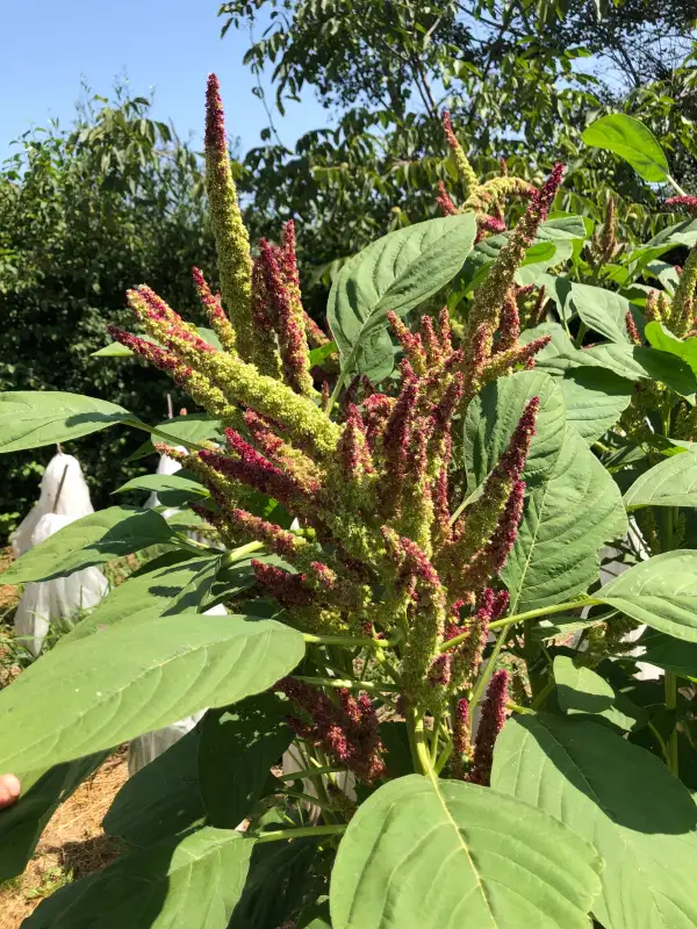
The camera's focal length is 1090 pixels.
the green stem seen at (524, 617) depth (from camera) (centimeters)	56.6
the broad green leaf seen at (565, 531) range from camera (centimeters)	60.9
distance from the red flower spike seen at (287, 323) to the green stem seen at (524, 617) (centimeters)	19.5
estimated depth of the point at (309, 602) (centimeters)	54.3
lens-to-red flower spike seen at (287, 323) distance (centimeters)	54.2
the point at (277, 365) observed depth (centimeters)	56.3
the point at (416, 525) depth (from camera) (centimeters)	50.2
